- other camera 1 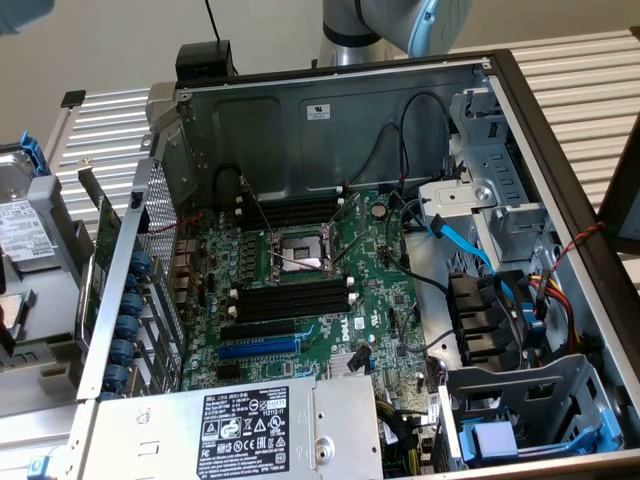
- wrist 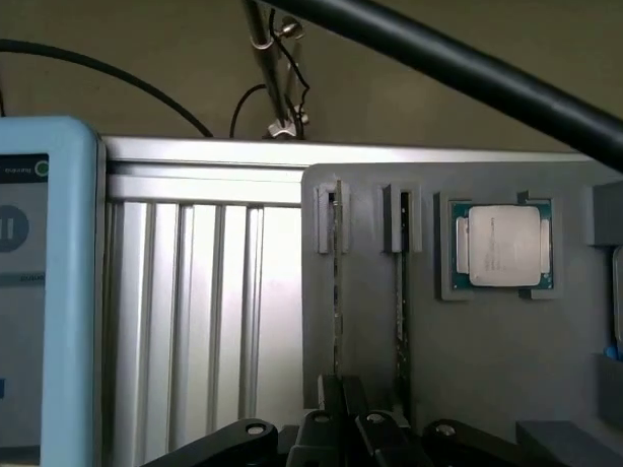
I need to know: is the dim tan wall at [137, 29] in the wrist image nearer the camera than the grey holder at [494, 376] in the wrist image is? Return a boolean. False
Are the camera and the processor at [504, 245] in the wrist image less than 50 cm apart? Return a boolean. True
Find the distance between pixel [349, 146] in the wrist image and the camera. 22.9 cm.
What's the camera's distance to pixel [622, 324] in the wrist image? 20.7 cm.
